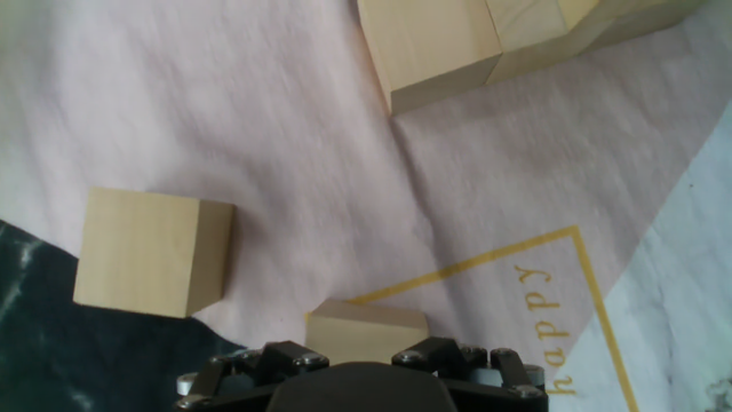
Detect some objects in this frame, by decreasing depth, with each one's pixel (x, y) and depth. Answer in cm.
1. wooden block: [142, 252], 26.1 cm
2. wooden block: [423, 52], 25.9 cm
3. wooden block: [533, 34], 25.6 cm
4. wooden block: [342, 332], 25.5 cm

